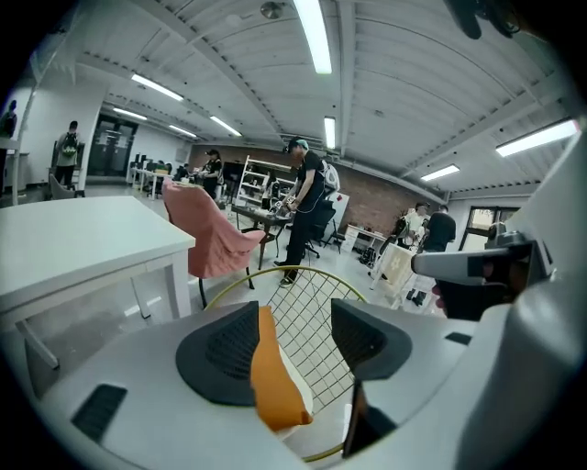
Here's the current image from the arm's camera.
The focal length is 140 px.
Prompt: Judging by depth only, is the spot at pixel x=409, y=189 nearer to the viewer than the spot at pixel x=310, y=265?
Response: No.

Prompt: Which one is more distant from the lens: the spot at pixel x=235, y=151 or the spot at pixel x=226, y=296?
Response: The farther one is the spot at pixel x=235, y=151.

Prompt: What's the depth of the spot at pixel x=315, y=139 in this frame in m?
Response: Looks like 3.4 m.

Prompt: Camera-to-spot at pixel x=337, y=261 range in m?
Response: Approximately 2.7 m.

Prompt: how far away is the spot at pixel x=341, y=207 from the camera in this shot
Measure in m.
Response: Its depth is about 3.6 m.

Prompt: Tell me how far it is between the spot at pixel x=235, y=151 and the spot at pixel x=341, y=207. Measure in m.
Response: They're about 4.3 m apart.

